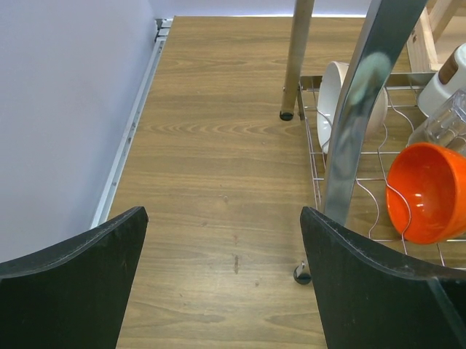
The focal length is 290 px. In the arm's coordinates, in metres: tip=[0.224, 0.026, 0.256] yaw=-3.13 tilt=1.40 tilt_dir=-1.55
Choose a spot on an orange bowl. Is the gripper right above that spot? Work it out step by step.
Orange bowl: at (427, 172)
Going straight down, the gripper lands at: (240, 289)
Error right in the image ≈ 0.222 m
Error up in the image ≈ 0.112 m
Image right, in the arm's axes = (cos(yaw), sin(yaw)) = (cos(-3.13), sin(-3.13)) = (-1.000, -0.012)
Image up, in the arm's axes = (-sin(yaw), cos(yaw)) = (0.012, -1.000)
Move = error right * image right + error up * image up = 0.222 * (-1.000, -0.012) + 0.112 * (0.012, -1.000) = (-0.221, -0.115) m
New position = tip + move = (0.224, 0.026) + (-0.221, -0.115) = (0.003, -0.089) m
Length of the move = sqrt((-0.221)^2 + (-0.115)^2) = 0.249 m
Lined up (within 0.02 m)? 0.249 >= 0.02, so no
